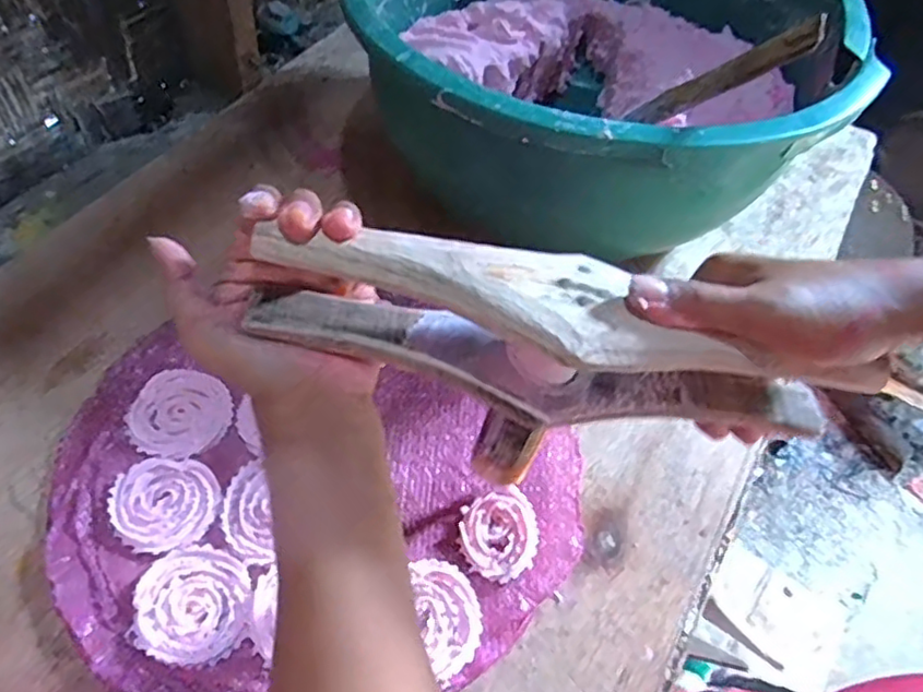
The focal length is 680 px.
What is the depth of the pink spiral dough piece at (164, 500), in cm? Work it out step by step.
Edge pixels: (107, 499), (220, 499)
Real size ≈ 8.0 cm
Size in pixels = 220 − 107 = 113 px
Distance from the camera = focal length × real size / size in pixels = 680 × 8.0 / 113 = 48.1 cm
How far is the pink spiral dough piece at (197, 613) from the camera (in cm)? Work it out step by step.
Edge pixels: (133, 602), (251, 602)
Real size ≈ 7.6 cm
Size in pixels = 251 − 133 = 118 px
Distance from the camera = focal length × real size / size in pixels = 680 × 7.6 / 118 = 43.8 cm
